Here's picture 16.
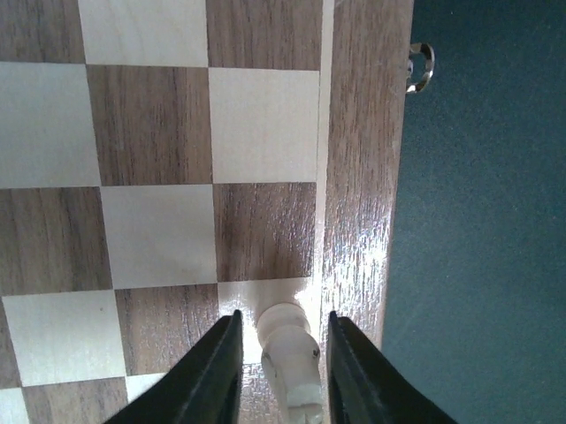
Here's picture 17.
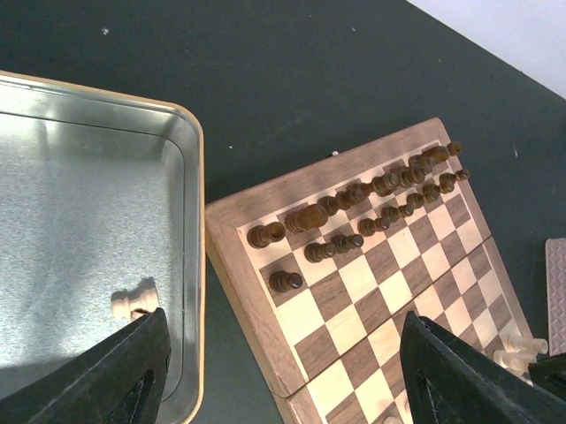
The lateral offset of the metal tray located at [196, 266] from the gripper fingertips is 5 cm to the left.
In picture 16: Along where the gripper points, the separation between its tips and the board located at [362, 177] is 3 cm.
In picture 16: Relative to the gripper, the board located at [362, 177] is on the right.
